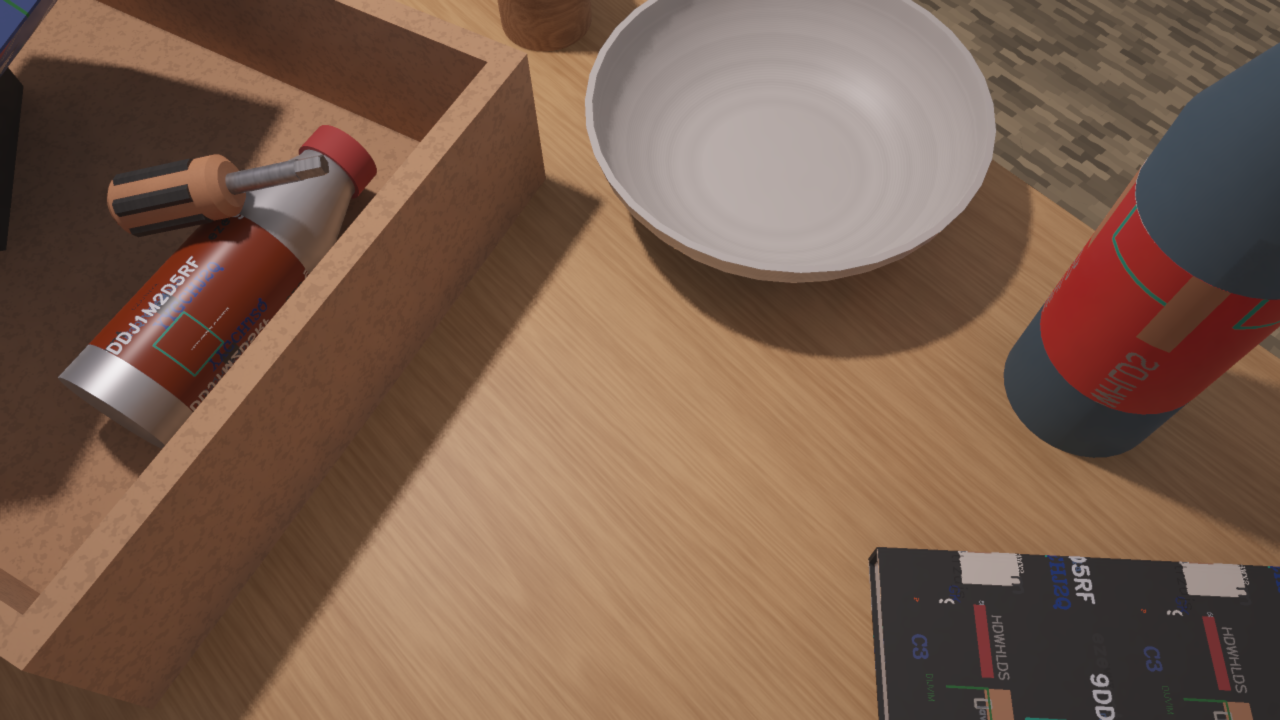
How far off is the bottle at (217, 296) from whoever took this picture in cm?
The camera is 34.3 cm from the bottle at (217, 296).
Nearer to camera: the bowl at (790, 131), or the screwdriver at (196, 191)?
I'd say the screwdriver.
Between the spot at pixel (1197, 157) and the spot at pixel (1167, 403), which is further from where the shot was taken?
My answer is the spot at pixel (1167, 403).
